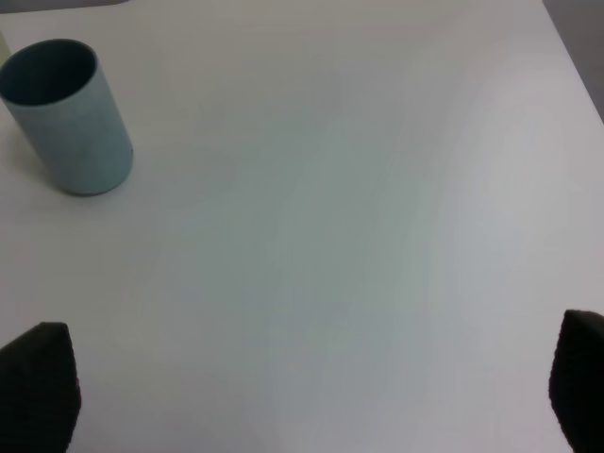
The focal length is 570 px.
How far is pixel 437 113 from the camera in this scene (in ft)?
1.58

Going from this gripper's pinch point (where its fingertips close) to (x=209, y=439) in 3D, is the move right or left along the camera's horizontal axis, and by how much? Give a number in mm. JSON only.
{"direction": "left", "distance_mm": 57}

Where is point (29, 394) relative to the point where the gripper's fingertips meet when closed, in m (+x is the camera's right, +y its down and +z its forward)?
(-0.051, -0.002, -0.021)

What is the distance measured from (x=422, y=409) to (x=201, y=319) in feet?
0.49

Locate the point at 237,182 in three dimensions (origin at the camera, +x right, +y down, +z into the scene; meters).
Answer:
(-0.049, -0.037, 0.444)

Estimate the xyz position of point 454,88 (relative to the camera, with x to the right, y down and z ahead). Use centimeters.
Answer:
(13.5, -12.3, 49.9)

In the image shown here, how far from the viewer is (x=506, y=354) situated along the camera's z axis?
352mm

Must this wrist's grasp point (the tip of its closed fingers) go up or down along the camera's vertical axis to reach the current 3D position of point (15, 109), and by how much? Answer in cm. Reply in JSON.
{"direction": "up", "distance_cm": 10.9}

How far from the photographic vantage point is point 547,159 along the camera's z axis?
0.45 metres

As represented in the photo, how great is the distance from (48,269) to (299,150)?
208 mm

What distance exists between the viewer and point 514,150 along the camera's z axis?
45.3 cm

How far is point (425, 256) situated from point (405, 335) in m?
0.06

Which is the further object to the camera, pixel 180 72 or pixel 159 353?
pixel 180 72

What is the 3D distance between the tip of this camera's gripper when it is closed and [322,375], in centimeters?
23.7

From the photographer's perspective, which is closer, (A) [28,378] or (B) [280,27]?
(A) [28,378]

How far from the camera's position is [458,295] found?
0.38 meters

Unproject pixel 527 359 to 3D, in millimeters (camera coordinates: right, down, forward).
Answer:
(139, 79, 350)

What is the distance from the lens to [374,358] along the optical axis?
13.94 inches

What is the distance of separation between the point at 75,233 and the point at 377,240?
221 millimetres

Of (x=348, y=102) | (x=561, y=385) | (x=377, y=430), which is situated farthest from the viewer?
(x=348, y=102)

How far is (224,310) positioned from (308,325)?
0.06 metres

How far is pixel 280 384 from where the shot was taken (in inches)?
13.64

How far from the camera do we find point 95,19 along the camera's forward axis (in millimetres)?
581

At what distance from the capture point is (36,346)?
0.337 ft

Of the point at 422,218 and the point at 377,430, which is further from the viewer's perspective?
the point at 422,218

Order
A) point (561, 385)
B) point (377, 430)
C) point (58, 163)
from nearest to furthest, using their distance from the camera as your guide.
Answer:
point (561, 385)
point (377, 430)
point (58, 163)

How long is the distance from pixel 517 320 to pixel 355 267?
0.11 meters
